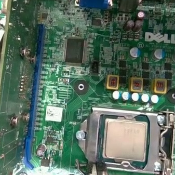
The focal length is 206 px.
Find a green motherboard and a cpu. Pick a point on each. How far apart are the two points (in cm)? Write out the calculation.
Green motherboard: pixel (76, 29), depth ≈ 16.9 cm
Cpu: pixel (125, 139), depth ≈ 15.6 cm
Gap across the image ≈ 9.5 cm
Depth gap = 16.9 − 15.6 = 1.3 cm
Distance = √(gap across the image² + depth gap²) = √(9.5² + 1.3²) = 9.6 cm
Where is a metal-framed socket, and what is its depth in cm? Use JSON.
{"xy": [164, 145], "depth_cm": 15.7}
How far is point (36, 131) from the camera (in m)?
0.163
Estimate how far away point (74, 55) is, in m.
0.166
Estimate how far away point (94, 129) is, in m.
0.159
